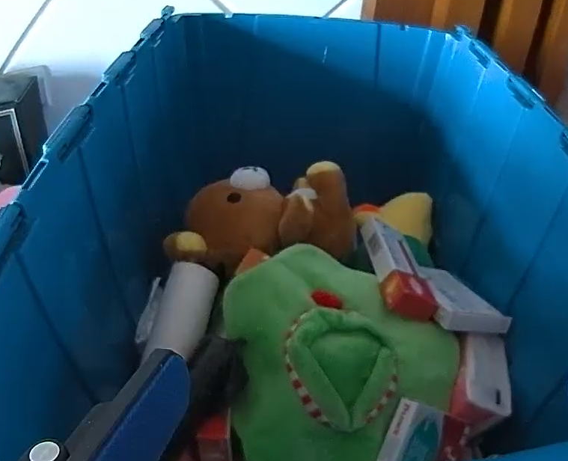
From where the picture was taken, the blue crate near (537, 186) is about 35.4 cm away.
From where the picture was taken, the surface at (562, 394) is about 29.4 cm away.
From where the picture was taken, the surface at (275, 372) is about 32.9 cm away.
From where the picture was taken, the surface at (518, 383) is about 35.6 cm away.
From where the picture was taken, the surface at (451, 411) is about 34.7 cm away.
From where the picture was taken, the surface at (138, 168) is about 41.4 cm away.
